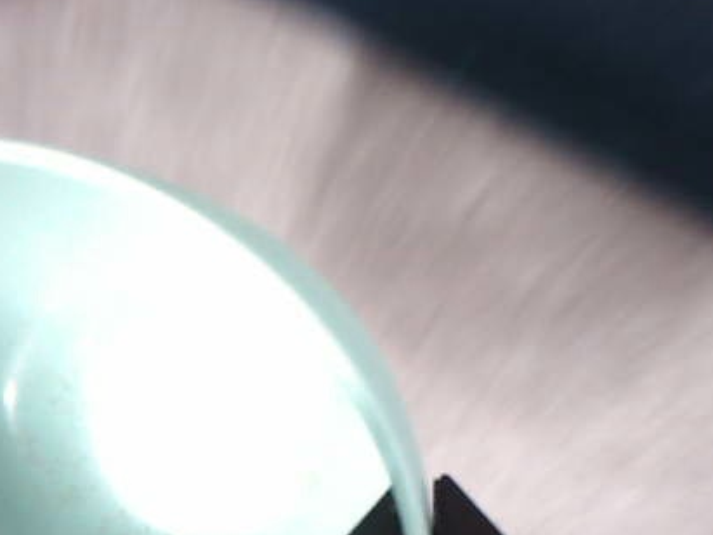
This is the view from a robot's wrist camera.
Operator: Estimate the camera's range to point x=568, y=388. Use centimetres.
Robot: 22.6 centimetres
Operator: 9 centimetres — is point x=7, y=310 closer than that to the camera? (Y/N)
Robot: N
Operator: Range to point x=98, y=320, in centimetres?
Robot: 15.9 centimetres
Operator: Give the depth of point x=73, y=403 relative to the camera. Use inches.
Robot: 6.5 inches
